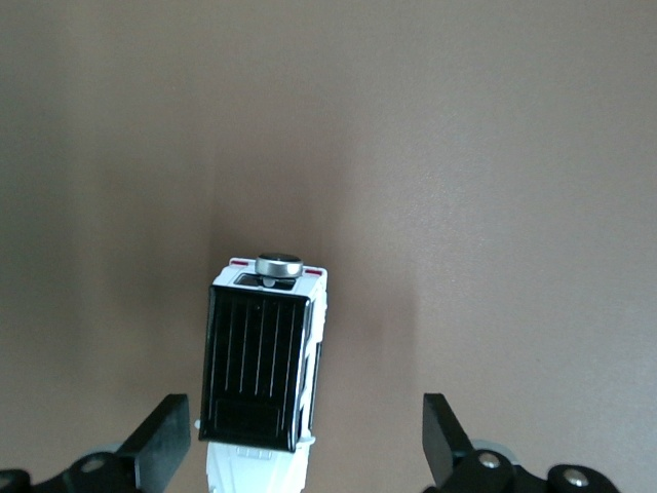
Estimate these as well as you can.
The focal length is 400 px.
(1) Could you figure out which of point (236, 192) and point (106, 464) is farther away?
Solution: point (236, 192)
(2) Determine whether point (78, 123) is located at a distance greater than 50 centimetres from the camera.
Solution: no
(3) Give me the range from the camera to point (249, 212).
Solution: 20.8 centimetres
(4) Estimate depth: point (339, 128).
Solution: 20.1 centimetres
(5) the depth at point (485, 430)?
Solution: 21.6 centimetres
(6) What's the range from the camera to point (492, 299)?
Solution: 20.8 centimetres
